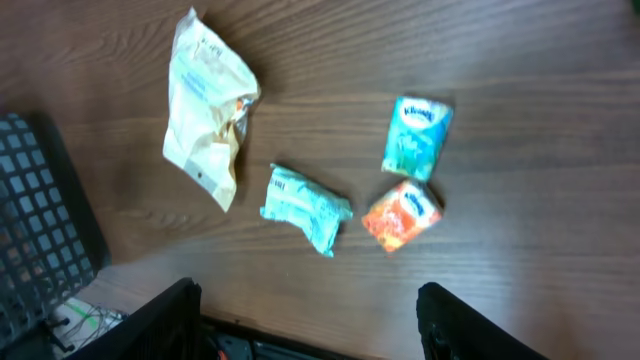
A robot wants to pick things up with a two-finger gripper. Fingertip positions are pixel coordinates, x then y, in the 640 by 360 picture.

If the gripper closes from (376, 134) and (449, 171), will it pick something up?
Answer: Yes

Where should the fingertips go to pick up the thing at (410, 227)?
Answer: [[372, 159], [450, 187]]

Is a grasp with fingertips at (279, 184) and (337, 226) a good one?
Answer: No

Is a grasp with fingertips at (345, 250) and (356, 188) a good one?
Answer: No

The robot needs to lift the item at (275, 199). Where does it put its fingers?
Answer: [[299, 233], [317, 174]]

